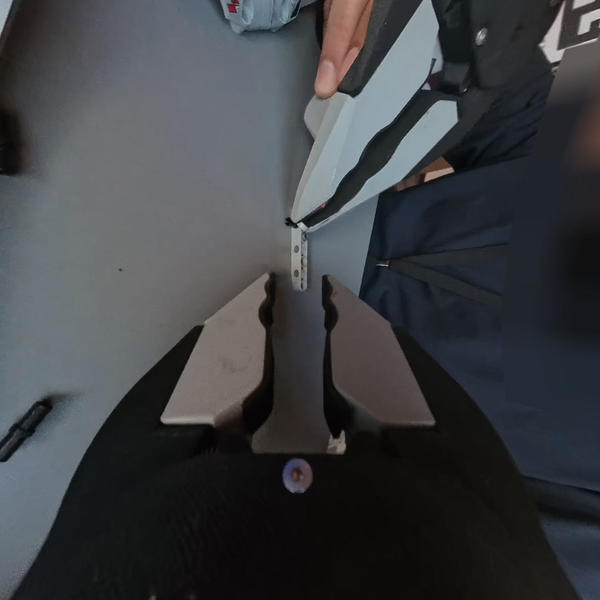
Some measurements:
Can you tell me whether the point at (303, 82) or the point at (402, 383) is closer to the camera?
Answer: the point at (402, 383)
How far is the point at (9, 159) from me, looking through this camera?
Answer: 7.0 cm
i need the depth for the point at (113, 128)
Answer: 9.1 cm
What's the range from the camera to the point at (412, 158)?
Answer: 14.4 cm
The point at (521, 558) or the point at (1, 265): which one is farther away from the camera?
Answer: the point at (1, 265)
